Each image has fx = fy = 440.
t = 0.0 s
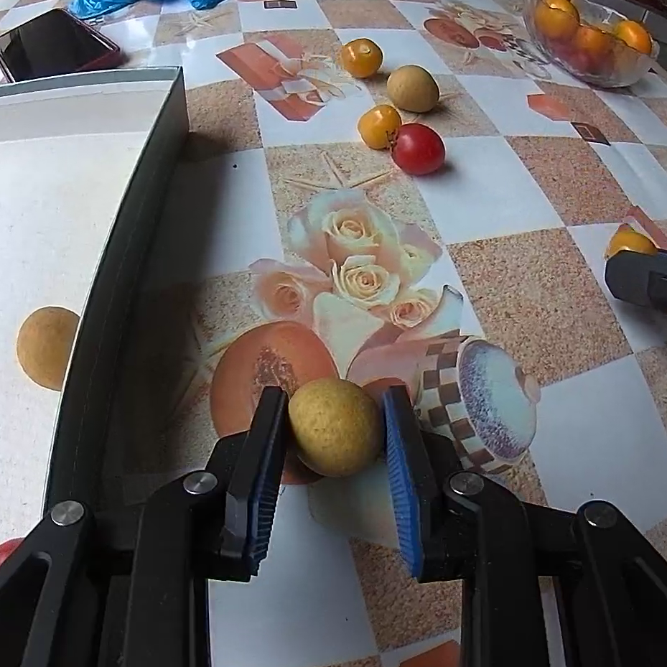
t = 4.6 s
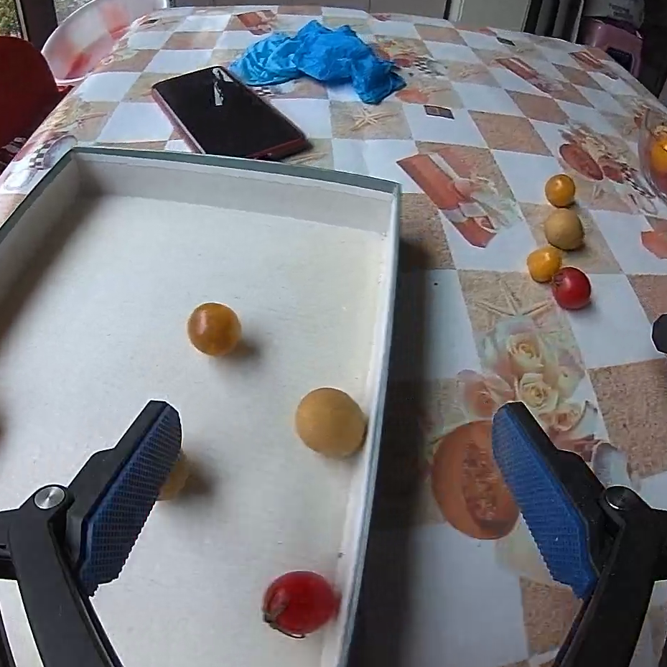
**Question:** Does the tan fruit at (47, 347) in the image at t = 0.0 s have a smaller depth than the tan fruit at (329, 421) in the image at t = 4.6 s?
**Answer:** yes

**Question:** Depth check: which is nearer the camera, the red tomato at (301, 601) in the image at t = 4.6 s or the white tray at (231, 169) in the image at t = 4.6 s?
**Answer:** the red tomato

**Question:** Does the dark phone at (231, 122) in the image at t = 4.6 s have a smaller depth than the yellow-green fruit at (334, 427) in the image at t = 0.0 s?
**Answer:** no

